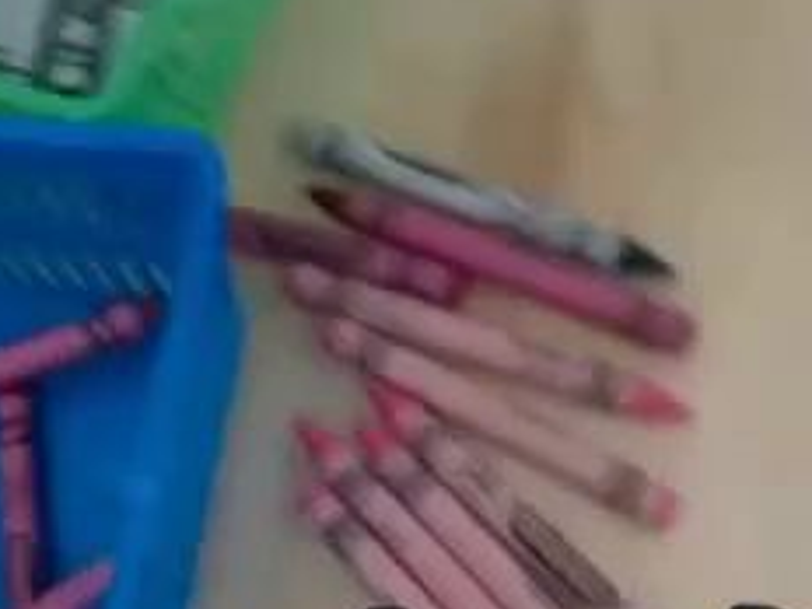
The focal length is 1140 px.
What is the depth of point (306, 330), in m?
0.251
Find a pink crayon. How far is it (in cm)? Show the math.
Location: (446, 334)
Opposite edges: (285, 280), (687, 414)
Apparent span = sqrt((687 - 285)**2 + (414 - 280)**2) = 424 px
Physical span ~ 9.2 cm
Depth = focal length * physical span / apparent span = 1140 * 9.2 / 424 = 24.7 cm
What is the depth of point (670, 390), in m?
0.237
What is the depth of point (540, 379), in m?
0.239
